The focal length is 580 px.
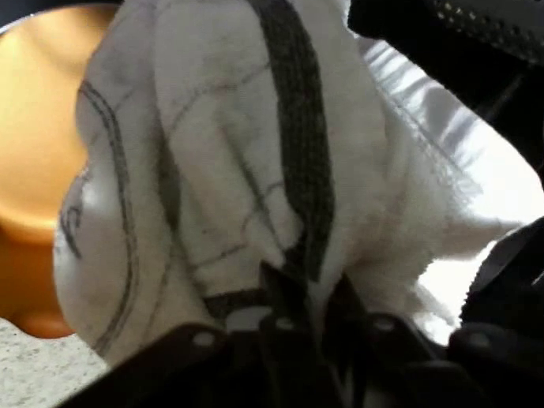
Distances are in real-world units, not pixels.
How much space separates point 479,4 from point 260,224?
0.452 metres

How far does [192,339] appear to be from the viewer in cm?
11.6

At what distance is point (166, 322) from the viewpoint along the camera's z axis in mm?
150

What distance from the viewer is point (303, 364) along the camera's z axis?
105 mm

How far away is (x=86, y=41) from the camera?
1.338 feet

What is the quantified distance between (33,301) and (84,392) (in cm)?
33.2

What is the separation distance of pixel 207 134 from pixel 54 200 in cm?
37.7

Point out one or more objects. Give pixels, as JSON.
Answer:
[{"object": "white towel", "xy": [205, 108]}]

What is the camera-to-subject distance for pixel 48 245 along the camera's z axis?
0.478 meters

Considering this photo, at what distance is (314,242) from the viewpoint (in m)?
0.146

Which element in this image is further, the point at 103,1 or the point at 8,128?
the point at 8,128

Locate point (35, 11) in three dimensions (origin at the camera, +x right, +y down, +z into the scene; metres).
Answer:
(-0.121, -0.099, 0.288)

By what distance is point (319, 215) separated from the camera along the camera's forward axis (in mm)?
147

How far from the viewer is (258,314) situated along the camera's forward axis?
148 mm

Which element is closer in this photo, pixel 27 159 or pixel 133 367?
pixel 133 367

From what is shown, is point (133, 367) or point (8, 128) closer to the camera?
point (133, 367)

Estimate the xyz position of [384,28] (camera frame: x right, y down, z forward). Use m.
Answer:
(0.106, -0.170, 0.591)

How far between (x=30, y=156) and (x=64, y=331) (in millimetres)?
155
